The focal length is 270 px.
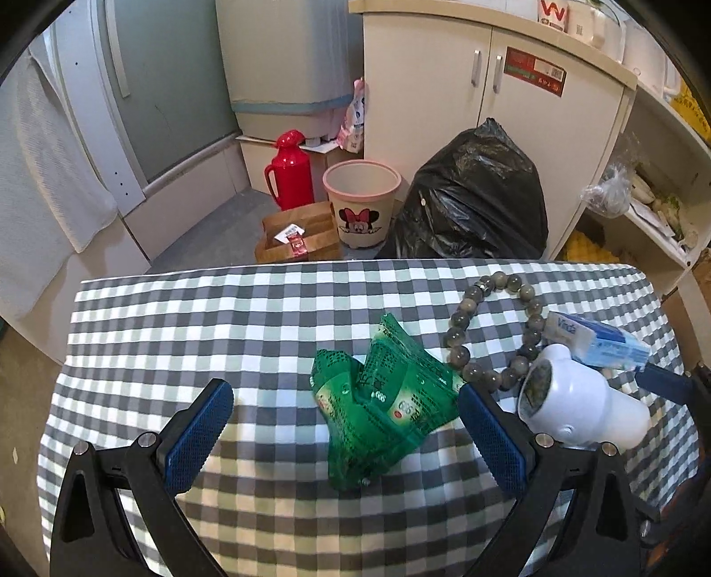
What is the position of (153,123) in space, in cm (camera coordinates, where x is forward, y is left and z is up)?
(63.2, 68.0, 64.6)

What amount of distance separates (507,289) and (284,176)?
0.75 meters

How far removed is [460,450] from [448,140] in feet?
2.47

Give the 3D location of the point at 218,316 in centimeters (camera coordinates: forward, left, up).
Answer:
(15.3, 7.6, -0.7)

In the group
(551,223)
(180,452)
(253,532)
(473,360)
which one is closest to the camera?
(180,452)

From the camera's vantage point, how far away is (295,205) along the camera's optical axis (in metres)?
0.84

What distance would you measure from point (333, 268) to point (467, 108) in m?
0.66

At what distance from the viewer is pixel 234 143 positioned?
961mm

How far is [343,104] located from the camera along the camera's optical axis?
27.73 inches

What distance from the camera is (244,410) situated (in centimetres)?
12.6

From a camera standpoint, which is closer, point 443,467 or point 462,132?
point 443,467

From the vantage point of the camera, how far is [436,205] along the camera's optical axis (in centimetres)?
59.8

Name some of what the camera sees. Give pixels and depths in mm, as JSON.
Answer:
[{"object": "cream cupboard", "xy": [445, 89], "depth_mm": 500}, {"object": "tabletop", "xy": [178, 311], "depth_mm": 154}, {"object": "full black rubbish bag", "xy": [476, 200], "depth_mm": 553}, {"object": "crumpled green plastic packet", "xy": [382, 400], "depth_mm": 99}, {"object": "brown cardboard box", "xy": [298, 240], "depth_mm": 581}, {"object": "red thermos jug", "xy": [289, 171], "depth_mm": 735}]

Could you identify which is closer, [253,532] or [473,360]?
[253,532]

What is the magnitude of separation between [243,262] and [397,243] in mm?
527

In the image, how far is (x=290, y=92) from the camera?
0.64 meters

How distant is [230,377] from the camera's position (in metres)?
0.14

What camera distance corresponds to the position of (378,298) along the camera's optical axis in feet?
0.54
